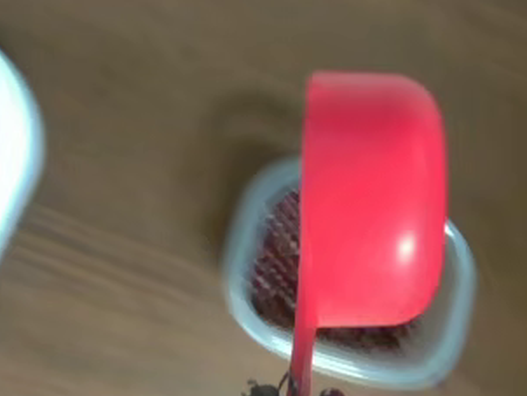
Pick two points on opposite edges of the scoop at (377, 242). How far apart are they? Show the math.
Real size ≈ 2.5 cm
Endpoints: (301, 238), (442, 246)
Size in the image = √((442 − 301)² + (246 − 238)²) = 141 px
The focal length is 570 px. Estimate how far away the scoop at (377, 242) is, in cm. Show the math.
Depth = focal length × real size ÷ size in the image = 570 × 2.5 ÷ 141 = 10.1 cm
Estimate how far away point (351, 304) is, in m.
0.099
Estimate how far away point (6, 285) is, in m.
0.349
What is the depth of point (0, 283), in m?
0.348
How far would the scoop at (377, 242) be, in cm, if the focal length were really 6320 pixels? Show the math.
Depth = focal length × real size ÷ size in the image = 6320 × 2.5 ÷ 141 = 112.1 cm
